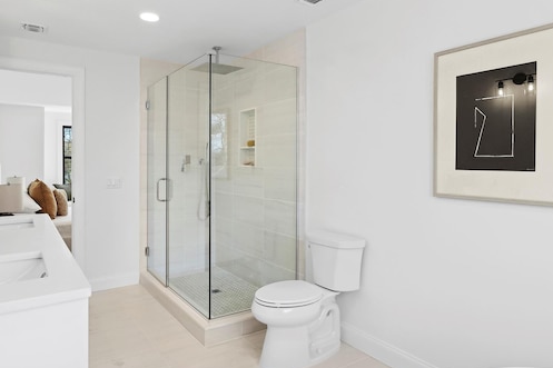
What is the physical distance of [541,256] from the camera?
1.79 m

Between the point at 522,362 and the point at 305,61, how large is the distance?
2.27m

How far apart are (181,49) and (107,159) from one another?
1264 mm

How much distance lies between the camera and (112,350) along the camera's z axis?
2489 millimetres

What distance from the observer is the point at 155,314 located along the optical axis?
123 inches

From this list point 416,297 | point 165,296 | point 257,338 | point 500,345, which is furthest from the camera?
point 165,296

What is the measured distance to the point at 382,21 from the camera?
94.2 inches

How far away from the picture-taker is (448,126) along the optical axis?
81.4 inches

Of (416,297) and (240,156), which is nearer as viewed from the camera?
(416,297)

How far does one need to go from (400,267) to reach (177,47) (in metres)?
2.60

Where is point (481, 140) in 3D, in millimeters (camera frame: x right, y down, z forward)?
(987, -212, 1946)

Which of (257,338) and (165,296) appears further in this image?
(165,296)

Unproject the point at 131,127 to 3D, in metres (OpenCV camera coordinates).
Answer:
(-1.44, -0.56, 3.74)

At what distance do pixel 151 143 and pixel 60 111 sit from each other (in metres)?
4.29

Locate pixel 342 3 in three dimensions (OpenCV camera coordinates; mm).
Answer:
(425, -1181, 2543)

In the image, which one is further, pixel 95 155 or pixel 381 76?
pixel 95 155

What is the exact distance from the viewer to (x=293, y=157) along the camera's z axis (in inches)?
121

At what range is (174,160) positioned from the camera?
3381 millimetres

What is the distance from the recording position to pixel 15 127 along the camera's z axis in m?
6.35

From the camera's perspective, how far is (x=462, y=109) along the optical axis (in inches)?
79.2

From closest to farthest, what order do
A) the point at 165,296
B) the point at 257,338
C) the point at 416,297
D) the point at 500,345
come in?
1. the point at 500,345
2. the point at 416,297
3. the point at 257,338
4. the point at 165,296

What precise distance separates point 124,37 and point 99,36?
0.20m

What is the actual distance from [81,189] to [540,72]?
3.46 metres
